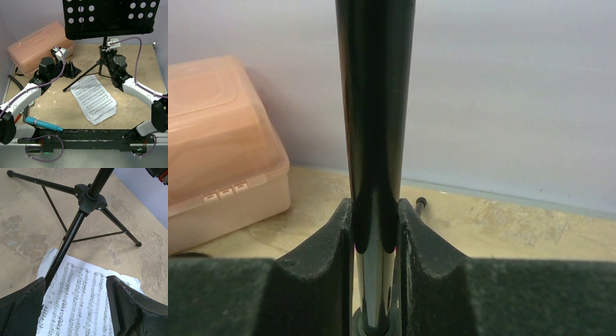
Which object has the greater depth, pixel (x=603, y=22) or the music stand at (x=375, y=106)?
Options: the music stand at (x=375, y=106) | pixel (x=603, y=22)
pixel (x=603, y=22)
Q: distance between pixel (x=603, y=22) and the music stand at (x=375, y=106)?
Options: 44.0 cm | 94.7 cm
44.0 cm
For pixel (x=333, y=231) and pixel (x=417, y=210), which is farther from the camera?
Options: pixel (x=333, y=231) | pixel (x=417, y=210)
pixel (x=417, y=210)
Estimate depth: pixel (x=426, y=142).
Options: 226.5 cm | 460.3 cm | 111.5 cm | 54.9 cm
54.9 cm
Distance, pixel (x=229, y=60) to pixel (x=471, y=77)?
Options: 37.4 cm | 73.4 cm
37.4 cm
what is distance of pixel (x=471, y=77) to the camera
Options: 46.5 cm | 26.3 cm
46.5 cm
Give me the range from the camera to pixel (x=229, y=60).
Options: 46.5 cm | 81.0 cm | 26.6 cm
46.5 cm
